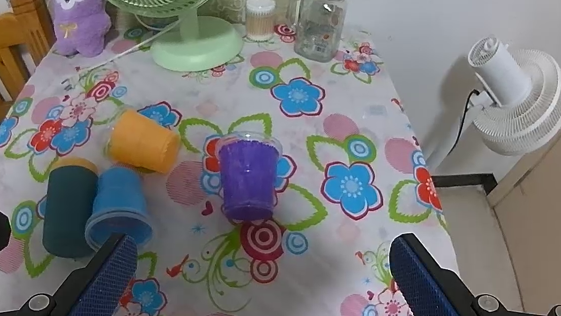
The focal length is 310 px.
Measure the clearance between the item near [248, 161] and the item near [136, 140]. about 2.2 inches
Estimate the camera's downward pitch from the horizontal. about 53 deg
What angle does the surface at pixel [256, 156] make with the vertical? about 65 deg
